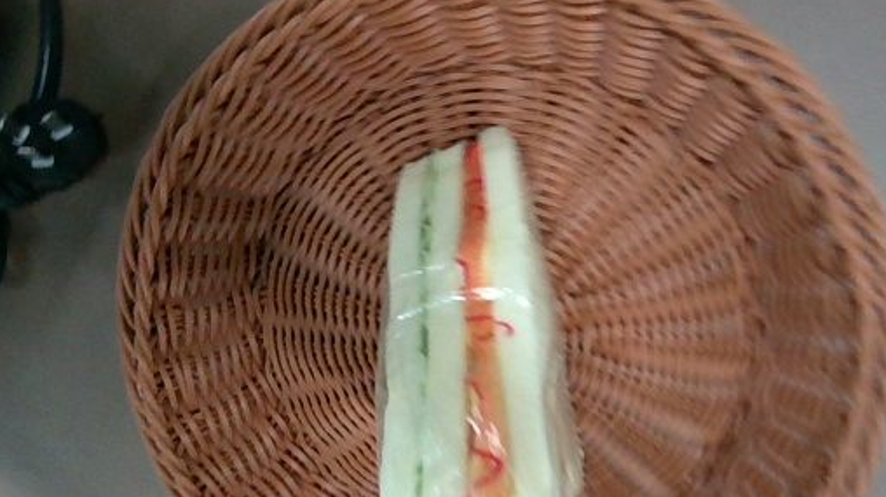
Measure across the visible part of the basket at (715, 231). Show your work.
Actual size ≈ 27.8 cm
Edges: (154, 458), (861, 163)
Apparent size = √((861 − 154)² + (458 − 163)²) = 766 px
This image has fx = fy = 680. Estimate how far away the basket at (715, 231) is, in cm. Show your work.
Depth = focal length × actual size ÷ apparent size = 680 × 27.8 ÷ 766 = 24.7 cm
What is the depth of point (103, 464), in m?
0.323
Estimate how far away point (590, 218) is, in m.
0.265
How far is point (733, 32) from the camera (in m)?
0.222
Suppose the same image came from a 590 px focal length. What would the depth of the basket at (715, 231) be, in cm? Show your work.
Depth = focal length × actual size ÷ apparent size = 590 × 27.8 ÷ 766 = 21.4 cm
